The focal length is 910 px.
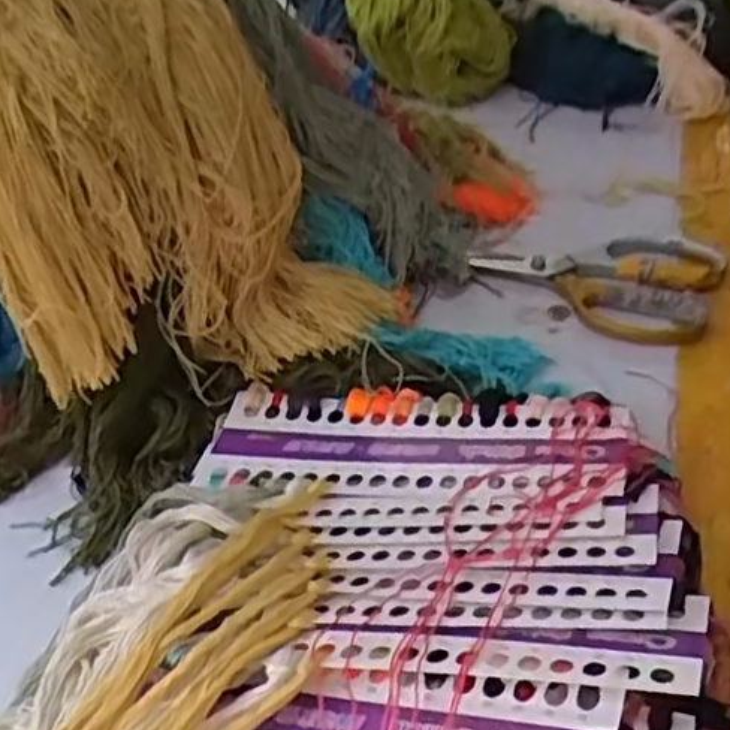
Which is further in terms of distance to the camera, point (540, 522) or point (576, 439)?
point (576, 439)

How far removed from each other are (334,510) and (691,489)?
205 mm

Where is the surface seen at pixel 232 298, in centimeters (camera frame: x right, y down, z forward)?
(-8.0, -3.8, 59.1)

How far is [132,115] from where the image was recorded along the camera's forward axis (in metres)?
0.53

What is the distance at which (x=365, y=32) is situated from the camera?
92.3 cm

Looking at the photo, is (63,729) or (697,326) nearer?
(63,729)

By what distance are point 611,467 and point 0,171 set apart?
35.6 centimetres

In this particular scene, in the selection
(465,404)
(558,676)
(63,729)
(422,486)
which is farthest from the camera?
(465,404)

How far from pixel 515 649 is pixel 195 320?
304 millimetres

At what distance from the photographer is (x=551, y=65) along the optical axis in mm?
958

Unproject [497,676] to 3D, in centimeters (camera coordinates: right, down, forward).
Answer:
(5.4, 12.8, 35.8)

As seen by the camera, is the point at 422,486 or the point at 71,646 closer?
the point at 71,646

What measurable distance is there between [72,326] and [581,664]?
348 mm

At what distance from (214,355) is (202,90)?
0.504 ft

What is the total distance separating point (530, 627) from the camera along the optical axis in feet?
1.27

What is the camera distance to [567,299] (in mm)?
676

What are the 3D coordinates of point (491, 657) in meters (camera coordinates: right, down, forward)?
(0.053, 0.123, 0.368)

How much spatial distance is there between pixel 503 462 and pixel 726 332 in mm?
221

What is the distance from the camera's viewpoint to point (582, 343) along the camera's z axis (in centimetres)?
63.1

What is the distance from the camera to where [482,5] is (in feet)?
3.03

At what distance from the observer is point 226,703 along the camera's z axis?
399 millimetres

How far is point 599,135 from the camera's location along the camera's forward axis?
0.88m

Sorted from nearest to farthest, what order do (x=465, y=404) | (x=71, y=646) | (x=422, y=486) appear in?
1. (x=71, y=646)
2. (x=422, y=486)
3. (x=465, y=404)
